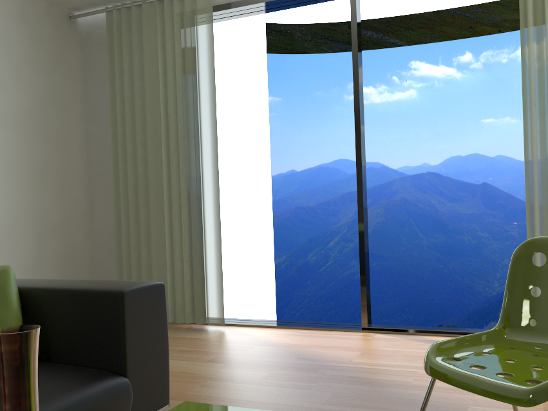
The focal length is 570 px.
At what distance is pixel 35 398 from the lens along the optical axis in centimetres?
63

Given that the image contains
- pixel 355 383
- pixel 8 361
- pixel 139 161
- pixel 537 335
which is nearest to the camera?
pixel 8 361

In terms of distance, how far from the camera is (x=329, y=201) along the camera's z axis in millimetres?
10224

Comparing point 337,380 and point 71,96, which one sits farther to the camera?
point 71,96

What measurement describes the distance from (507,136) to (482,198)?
1.08 metres

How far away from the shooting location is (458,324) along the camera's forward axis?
966 centimetres

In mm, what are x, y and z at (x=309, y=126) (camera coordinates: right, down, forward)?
(636, -1412, 10251)

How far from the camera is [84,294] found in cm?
201

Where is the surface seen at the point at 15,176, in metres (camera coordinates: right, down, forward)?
(-1.93, -0.22, 4.32)

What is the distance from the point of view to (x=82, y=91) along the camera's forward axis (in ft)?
16.4

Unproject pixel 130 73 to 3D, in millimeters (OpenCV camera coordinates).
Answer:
(-1160, -1064, 4676)

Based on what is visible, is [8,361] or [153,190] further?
[153,190]

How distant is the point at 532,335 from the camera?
180 cm

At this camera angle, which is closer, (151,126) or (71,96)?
(151,126)

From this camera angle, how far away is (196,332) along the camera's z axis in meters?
4.21

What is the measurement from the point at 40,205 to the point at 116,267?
763 mm

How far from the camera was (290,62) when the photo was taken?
1024 cm

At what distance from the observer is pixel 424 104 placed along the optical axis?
32.3 feet

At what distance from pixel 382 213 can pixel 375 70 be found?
8.30 feet

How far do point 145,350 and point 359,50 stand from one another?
2.80m

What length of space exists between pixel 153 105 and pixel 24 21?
3.77ft

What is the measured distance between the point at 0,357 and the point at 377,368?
2.69m

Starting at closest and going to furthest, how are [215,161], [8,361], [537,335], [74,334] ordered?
[8,361], [537,335], [74,334], [215,161]
